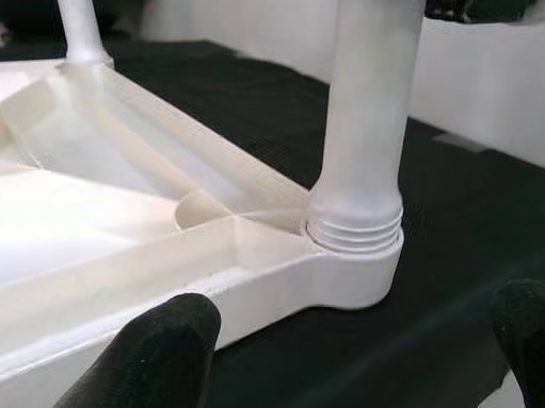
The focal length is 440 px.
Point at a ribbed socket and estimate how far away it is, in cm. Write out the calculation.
Pixel: (353, 229)
Edges: (311, 237), (400, 230)
Apparent size = √((400 - 311)² + (237 - 230)²) = 89 px
Actual size ≈ 4.8 cm
Depth = focal length × actual size / apparent size = 440 × 4.8 / 89 = 23.7 cm
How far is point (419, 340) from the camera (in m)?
0.246
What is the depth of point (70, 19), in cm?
50.1
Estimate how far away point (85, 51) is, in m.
0.472
